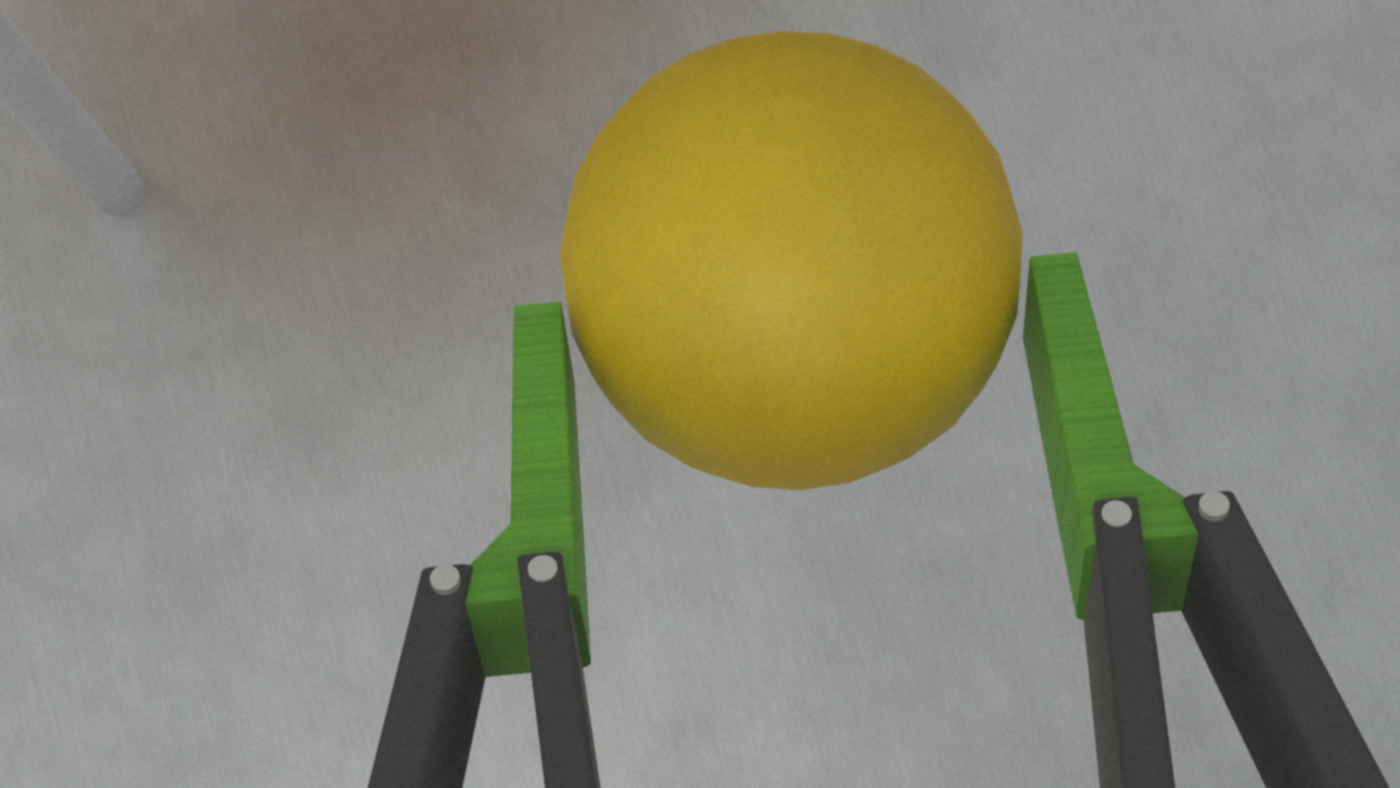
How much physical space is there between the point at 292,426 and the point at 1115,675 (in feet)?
3.28

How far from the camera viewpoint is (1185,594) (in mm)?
398

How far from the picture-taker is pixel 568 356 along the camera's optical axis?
421 mm

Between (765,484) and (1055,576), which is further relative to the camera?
(1055,576)

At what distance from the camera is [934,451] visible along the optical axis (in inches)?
51.75

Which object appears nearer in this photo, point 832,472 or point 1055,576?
point 832,472

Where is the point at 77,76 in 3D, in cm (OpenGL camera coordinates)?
(-34.2, 17.4, -137.1)

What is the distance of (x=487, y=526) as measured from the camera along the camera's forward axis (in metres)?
1.31

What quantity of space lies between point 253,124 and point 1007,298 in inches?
39.59

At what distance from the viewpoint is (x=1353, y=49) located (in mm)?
1355

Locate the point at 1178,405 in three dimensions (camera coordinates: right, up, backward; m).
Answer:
(0.252, -0.006, -1.316)

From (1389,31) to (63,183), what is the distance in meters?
0.72

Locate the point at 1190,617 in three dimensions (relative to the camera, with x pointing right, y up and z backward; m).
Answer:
(0.078, -0.036, -0.399)

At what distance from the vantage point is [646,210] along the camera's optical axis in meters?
0.40

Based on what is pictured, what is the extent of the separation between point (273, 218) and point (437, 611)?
998mm

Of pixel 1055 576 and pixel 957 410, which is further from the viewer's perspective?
pixel 1055 576

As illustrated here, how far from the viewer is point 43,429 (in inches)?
52.36

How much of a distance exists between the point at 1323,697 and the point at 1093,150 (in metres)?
1.01

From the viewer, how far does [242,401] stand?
133.0 cm

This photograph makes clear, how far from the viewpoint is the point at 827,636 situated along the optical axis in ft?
4.25
